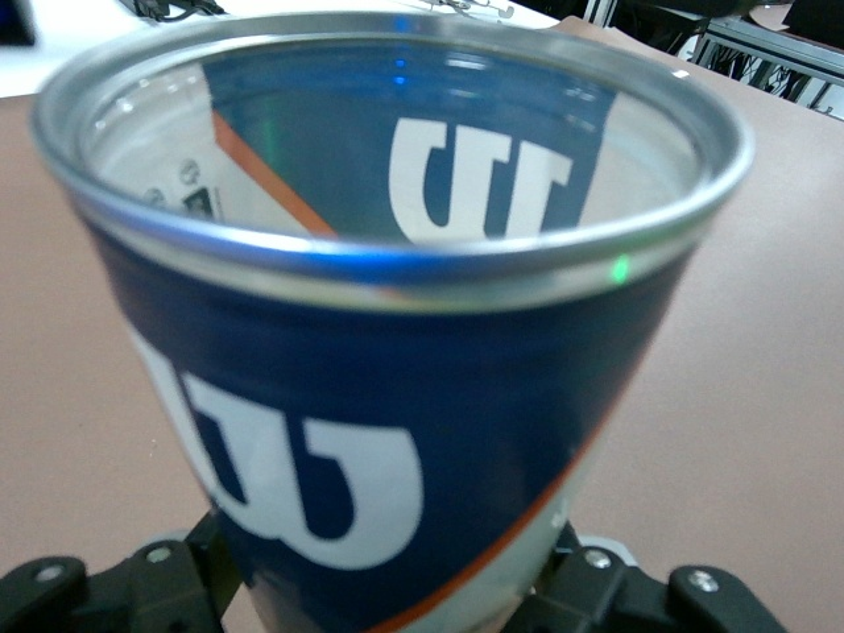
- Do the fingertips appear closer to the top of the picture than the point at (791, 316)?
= no
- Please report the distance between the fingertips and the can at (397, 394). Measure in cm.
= 11.1
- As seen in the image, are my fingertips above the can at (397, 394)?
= no
